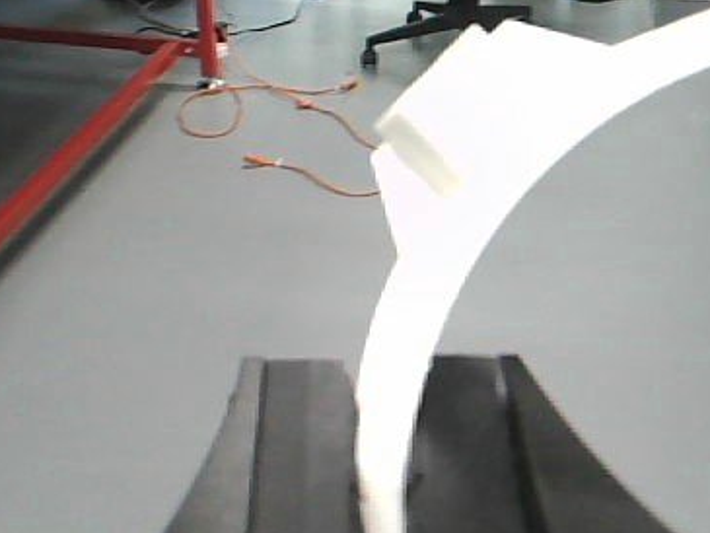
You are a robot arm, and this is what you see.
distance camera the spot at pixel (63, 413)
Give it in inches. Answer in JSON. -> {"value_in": 65.5}
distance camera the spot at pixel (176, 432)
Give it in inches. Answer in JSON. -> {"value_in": 63.9}
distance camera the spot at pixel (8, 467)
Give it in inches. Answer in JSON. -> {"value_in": 61.8}
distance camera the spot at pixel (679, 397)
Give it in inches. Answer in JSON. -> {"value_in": 65.9}
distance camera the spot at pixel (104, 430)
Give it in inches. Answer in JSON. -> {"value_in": 64.1}
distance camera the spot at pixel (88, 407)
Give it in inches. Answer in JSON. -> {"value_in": 66.0}
